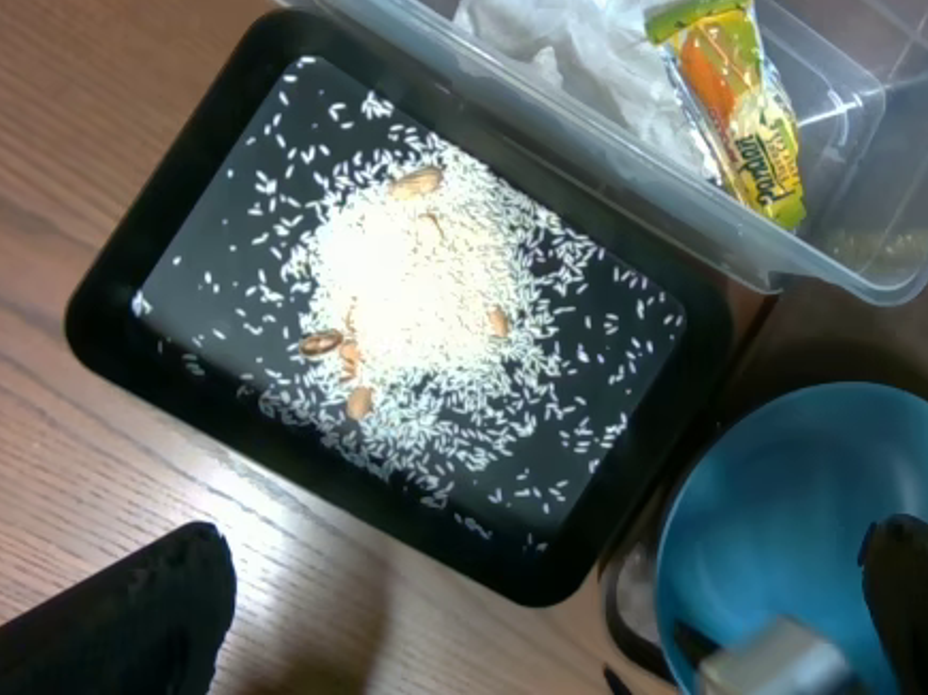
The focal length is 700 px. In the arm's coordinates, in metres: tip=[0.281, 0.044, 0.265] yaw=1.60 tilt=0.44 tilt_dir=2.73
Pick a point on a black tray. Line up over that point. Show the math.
Black tray: pixel (133, 354)
Spot straight below the gripper: (435, 347)
Offset right in the picture ~ -0.144 m
Offset up in the picture ~ -0.003 m
Picture right, in the arm's axes = (cos(yaw), sin(yaw)) = (cos(1.60), sin(1.60)) = (-0.029, 1.000)
Picture up, in the arm's axes = (-sin(yaw), cos(yaw)) = (-1.000, -0.029)
Move = offset right * picture right + offset up * picture up = -0.144 * (-0.029, 1.000) + (-0.003) * (-1.000, -0.029) = (0.007, -0.144) m
Target = tip + move = (0.281, 0.044) + (0.007, -0.144) = (0.288, -0.100) m
Distance to move = sqrt(0.007**2 + (-0.144)**2) = 0.144 m
Already lined up (within 0.02 m)? 0.144 >= 0.02, so no
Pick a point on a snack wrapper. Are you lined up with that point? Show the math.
Snack wrapper: pixel (705, 35)
Spot straight below the gripper: (435, 347)
Offset right in the picture ~ 0.124 m
Offset up in the picture ~ 0.153 m
Picture right, in the arm's axes = (cos(yaw), sin(yaw)) = (cos(1.60), sin(1.60)) = (-0.029, 1.000)
Picture up, in the arm's axes = (-sin(yaw), cos(yaw)) = (-1.000, -0.029)
Move = offset right * picture right + offset up * picture up = 0.124 * (-0.029, 1.000) + 0.153 * (-1.000, -0.029) = (-0.157, 0.120) m
Target = tip + move = (0.281, 0.044) + (-0.157, 0.120) = (0.124, 0.164) m
Distance to move = sqrt((-0.157)**2 + 0.120**2) = 0.198 m
Lined up (within 0.02 m)? 0.198 >= 0.02, so no
